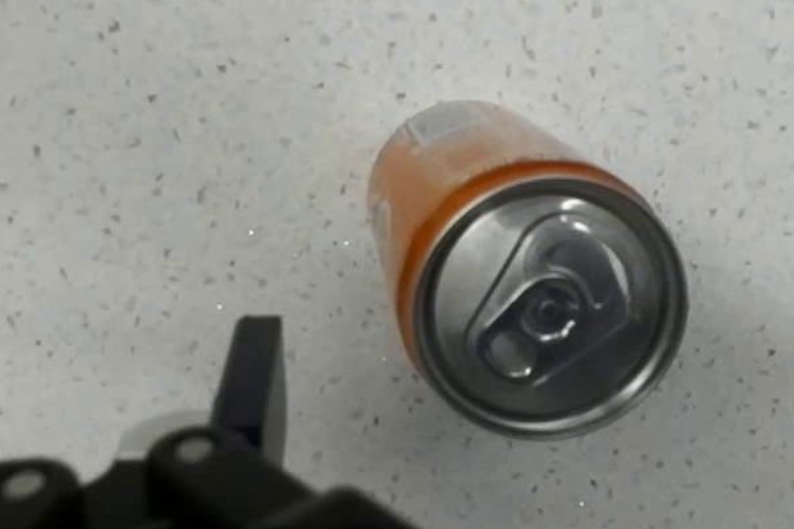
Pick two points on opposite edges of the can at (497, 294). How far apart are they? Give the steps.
True size ≈ 5.2 cm
Opposite edges: (434, 386), (591, 162)
Size in the image = √((591 − 434)² + (386 − 162)²) = 274 px
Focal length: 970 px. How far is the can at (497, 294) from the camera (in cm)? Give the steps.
Distance from the camera = focal length × true size ÷ size in the image = 970 × 5.2 ÷ 274 = 18.4 cm
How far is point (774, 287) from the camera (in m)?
0.29
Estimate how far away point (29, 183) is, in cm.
27.7
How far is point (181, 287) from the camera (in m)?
0.29
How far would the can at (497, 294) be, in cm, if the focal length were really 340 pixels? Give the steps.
Distance from the camera = focal length × true size ÷ size in the image = 340 × 5.2 ÷ 274 = 6.5 cm
